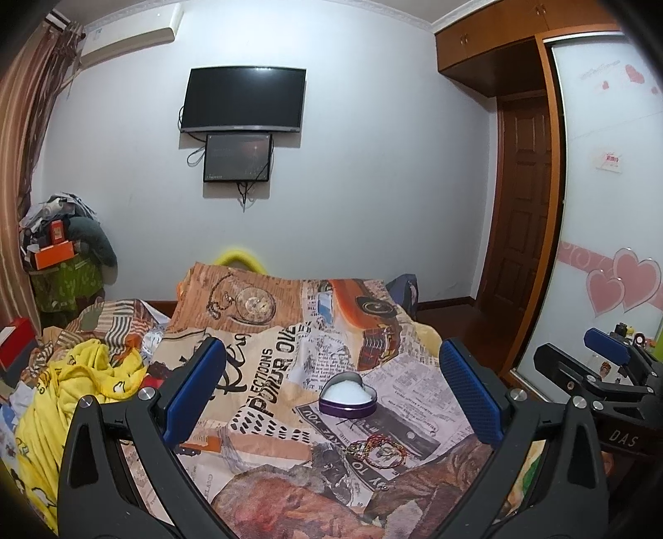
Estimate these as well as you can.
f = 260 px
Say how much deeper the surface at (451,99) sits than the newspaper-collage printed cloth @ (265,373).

~1.12 m.

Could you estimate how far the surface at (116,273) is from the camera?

~1.29 m.

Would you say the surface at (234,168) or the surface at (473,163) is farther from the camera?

The surface at (473,163).

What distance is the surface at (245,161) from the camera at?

~1.31 m.

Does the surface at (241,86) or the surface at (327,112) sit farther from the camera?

The surface at (327,112).

